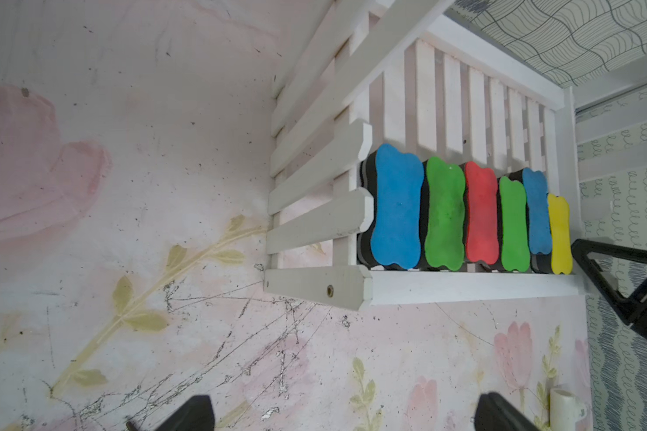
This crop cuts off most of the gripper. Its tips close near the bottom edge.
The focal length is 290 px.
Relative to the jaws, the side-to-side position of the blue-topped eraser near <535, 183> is 17.0 cm right.
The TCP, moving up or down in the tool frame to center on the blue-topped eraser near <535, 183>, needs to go 1.6 cm up.
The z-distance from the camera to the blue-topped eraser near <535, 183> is 26.1 cm.
